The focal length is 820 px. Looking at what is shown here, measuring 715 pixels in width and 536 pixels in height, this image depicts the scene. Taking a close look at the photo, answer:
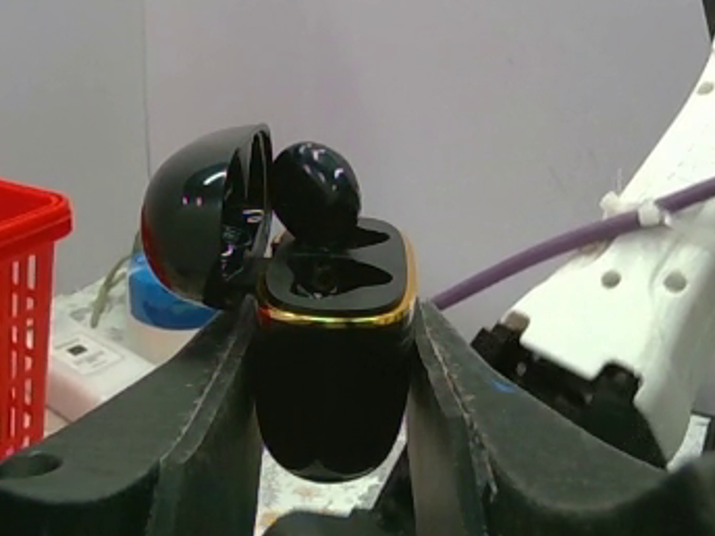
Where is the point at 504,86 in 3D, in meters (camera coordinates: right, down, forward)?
(0.150, -0.187, 0.828)

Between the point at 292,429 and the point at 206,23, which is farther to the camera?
the point at 206,23

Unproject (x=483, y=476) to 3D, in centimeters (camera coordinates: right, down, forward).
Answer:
(1.1, 1.8, 7.3)

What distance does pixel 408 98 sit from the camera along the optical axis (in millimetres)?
884

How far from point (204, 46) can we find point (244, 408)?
0.942m

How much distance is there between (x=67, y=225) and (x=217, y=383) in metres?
0.507

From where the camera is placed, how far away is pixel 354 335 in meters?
0.107

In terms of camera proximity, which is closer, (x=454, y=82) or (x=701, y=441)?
(x=701, y=441)

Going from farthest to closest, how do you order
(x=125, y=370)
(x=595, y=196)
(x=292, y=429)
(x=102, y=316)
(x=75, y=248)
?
(x=75, y=248) > (x=102, y=316) > (x=595, y=196) > (x=125, y=370) > (x=292, y=429)

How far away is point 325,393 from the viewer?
11.3cm

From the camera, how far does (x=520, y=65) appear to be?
813 millimetres

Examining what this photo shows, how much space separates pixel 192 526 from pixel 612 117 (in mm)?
783

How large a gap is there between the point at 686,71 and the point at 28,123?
2.278ft

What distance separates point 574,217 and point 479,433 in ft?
2.588

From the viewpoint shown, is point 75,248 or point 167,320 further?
point 75,248

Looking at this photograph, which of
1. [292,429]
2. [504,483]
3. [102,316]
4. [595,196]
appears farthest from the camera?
[102,316]

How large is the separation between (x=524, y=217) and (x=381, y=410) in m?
0.777

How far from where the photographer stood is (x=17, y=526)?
0.138ft

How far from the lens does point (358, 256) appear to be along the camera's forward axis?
4.94 inches

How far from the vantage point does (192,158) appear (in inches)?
4.24

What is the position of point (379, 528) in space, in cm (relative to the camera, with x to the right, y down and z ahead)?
(0.7, 8.7, 27.7)

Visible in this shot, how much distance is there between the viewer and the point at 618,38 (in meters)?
0.760

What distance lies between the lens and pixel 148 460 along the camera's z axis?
0.076 m
